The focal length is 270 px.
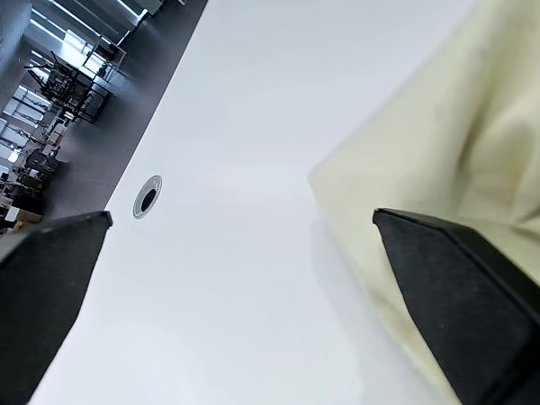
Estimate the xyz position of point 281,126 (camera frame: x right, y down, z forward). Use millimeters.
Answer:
(10, -69, 251)

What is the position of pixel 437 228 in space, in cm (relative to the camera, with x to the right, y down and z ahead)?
(4.0, 0.6, 6.7)

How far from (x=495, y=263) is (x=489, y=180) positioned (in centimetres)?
7.8

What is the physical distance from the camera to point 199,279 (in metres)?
0.225

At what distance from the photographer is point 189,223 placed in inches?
11.05

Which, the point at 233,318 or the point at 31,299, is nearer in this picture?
the point at 31,299

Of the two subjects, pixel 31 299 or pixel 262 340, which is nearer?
pixel 31 299

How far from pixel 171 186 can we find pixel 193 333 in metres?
0.210

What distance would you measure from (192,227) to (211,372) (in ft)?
0.459

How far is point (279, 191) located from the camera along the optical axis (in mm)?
210

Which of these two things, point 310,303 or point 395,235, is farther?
point 310,303

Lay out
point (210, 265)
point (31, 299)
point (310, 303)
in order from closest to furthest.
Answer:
point (31, 299), point (310, 303), point (210, 265)

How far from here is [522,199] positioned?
106 millimetres

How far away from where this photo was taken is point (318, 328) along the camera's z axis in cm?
14.0

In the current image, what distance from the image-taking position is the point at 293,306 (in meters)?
0.156

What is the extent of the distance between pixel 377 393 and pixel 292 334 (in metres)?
0.050

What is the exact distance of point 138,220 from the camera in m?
0.380

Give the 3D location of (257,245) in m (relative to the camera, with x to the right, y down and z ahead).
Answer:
(-0.009, 0.032, 0.199)

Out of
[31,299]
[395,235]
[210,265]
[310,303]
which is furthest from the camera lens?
[210,265]

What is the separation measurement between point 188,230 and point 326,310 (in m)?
0.177

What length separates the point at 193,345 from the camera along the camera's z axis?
0.194 metres

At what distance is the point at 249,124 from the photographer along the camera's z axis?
292mm

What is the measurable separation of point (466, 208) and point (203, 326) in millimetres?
177
